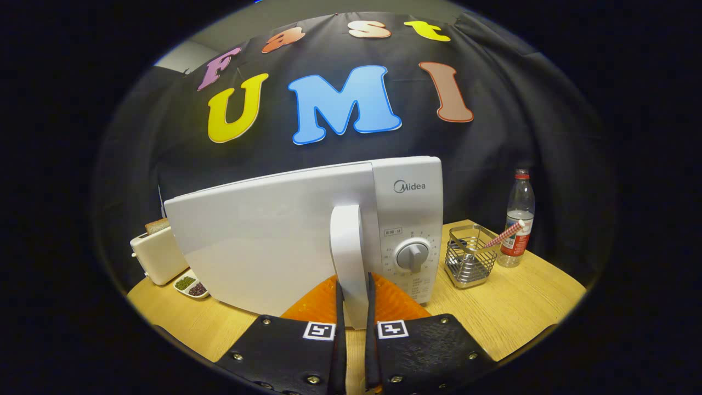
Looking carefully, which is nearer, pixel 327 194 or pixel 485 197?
pixel 327 194

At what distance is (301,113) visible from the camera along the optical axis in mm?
486

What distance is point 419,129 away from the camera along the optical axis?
472mm

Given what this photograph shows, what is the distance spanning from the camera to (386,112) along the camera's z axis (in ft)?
1.542

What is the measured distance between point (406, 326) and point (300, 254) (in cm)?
12.4

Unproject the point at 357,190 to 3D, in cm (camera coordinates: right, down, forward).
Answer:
(0.2, -1.4, 15.4)

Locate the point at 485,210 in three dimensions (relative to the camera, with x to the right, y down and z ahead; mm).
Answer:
(440, 25, 497)

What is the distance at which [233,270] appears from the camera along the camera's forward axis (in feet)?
0.549

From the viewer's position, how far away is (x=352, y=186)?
15.3 centimetres

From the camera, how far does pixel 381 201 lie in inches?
6.50

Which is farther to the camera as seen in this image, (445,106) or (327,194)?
(445,106)

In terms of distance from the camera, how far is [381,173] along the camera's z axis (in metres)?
0.159

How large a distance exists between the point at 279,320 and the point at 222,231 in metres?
0.143

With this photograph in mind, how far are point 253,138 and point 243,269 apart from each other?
52.9 cm

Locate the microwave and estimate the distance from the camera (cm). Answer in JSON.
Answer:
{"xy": [307, 236], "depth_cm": 15.6}

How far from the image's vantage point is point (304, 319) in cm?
7.5

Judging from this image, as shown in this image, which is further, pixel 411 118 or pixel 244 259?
pixel 411 118

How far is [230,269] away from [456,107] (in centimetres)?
71.6
